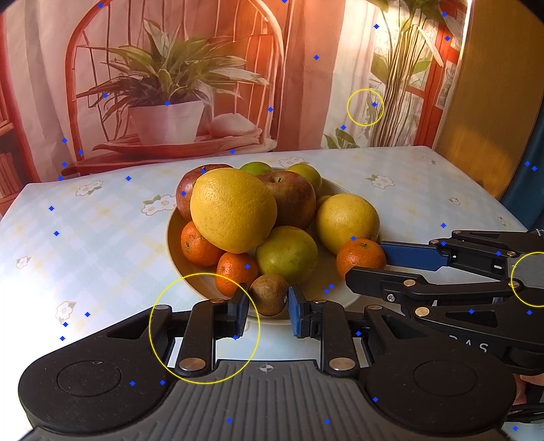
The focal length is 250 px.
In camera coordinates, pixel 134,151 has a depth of 15.7 inches.
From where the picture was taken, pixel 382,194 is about 11.9 inches away.
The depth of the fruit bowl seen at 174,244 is 7.4 inches.
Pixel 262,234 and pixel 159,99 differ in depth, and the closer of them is pixel 262,234.
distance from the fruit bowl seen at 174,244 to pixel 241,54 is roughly 12.8 inches
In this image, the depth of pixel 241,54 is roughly 13.2 inches.
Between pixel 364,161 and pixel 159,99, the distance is 13.7 inches.
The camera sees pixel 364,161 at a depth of 14.6 inches.
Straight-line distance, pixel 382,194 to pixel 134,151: 16.3 inches.
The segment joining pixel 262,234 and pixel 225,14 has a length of 14.0 inches.
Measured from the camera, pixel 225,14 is 11.0 inches away.
